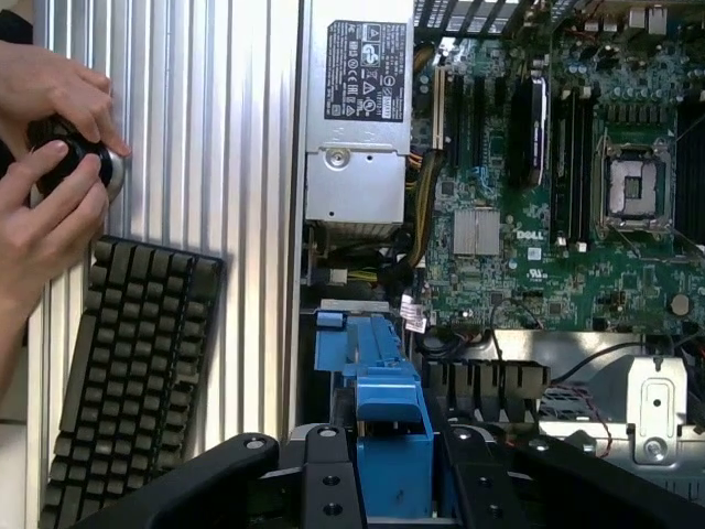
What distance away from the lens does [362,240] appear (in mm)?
368

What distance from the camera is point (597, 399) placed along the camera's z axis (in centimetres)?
37.9

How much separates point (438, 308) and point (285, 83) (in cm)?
27.8

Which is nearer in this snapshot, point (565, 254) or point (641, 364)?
point (641, 364)

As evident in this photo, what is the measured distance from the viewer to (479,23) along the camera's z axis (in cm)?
40.8

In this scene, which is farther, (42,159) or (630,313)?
(630,313)

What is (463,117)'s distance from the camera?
0.423 m

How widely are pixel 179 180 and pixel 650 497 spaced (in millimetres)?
456

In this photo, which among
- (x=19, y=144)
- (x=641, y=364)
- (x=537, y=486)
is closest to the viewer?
(x=537, y=486)

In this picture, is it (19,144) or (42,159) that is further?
(19,144)

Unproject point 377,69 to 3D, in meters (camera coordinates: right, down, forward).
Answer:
(0.016, -0.127, 0.276)

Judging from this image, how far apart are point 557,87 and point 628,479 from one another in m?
0.430

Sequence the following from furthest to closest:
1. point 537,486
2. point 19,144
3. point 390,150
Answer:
point 19,144
point 390,150
point 537,486

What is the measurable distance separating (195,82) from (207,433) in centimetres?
36.6

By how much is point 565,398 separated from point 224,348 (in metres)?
0.340

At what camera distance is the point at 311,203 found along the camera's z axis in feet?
0.909

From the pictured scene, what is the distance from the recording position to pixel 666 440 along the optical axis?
34.4 centimetres

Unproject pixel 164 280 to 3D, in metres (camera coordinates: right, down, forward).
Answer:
(-0.179, 0.011, 0.414)

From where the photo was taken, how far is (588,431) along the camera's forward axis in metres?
0.344

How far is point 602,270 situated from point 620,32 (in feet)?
0.752

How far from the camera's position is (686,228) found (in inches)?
16.68

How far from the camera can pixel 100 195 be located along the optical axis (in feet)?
1.340

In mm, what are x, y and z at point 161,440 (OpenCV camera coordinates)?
(-183, 164, 413)
